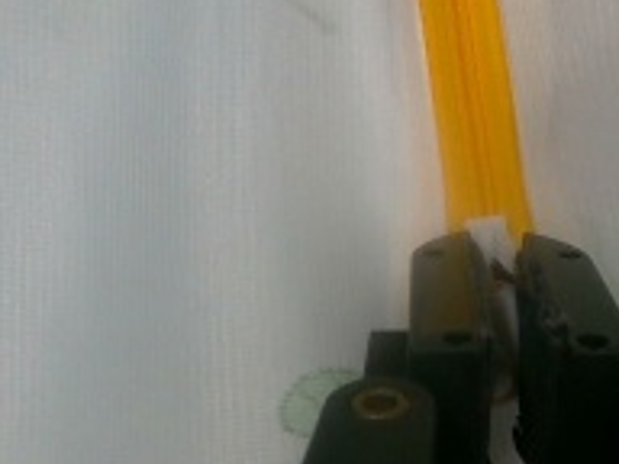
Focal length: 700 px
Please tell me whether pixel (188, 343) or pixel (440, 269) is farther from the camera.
pixel (188, 343)
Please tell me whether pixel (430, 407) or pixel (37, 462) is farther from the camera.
pixel (37, 462)
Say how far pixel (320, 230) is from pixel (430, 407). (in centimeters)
4.2 centimeters
